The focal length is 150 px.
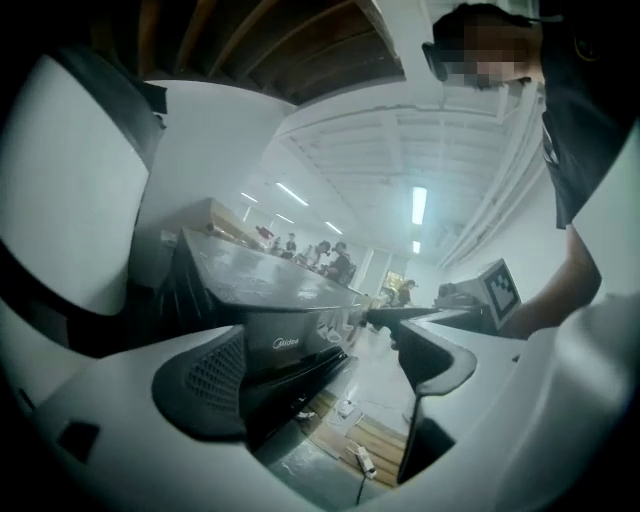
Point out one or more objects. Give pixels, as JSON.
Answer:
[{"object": "brand logo", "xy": [286, 343]}]

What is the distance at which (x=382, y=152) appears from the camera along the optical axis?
5.785 ft

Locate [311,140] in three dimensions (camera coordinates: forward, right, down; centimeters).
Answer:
(203.2, -17.6, -175.3)

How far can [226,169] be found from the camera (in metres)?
1.19

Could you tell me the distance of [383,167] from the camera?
204.7 centimetres

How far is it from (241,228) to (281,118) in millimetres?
1356

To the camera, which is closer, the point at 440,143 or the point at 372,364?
the point at 440,143

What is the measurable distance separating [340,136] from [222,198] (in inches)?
67.27

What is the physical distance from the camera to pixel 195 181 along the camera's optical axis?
1012mm

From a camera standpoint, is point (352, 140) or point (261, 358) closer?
point (261, 358)

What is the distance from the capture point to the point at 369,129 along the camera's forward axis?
1.49m

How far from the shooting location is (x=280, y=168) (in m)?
3.09

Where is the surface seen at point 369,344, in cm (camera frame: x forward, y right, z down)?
(237.3, 83.1, 164.4)

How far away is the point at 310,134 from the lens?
6.248 feet

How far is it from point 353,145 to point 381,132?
1.599ft

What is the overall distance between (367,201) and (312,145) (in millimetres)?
1700

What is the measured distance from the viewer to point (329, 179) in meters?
2.96

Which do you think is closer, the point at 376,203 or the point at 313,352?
the point at 313,352
